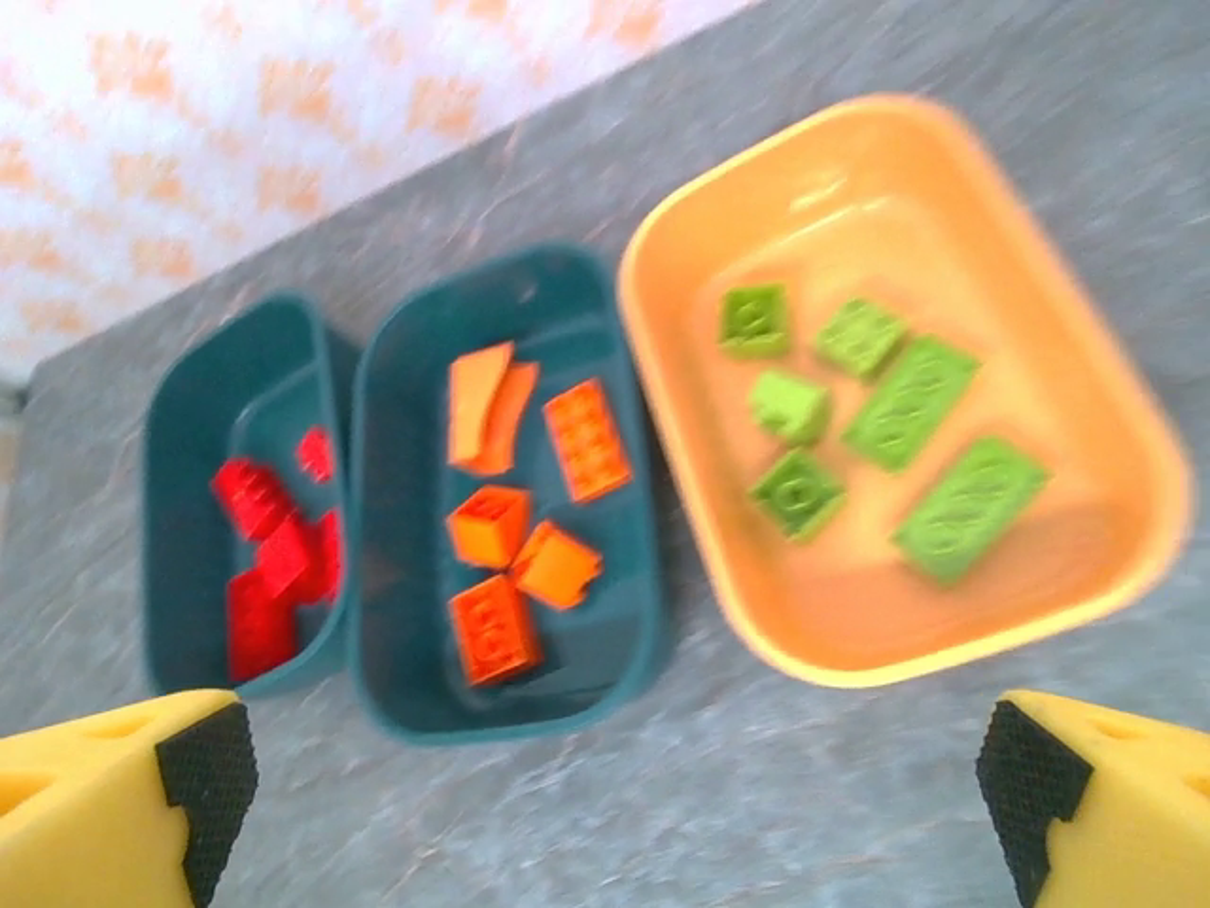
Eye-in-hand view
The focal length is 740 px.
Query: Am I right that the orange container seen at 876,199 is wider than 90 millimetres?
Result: Yes.
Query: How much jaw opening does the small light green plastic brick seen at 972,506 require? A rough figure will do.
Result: 32 millimetres.
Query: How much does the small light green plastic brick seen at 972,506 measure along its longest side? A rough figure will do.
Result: 64 millimetres.
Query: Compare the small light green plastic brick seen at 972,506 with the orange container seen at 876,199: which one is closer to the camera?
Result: The small light green plastic brick.
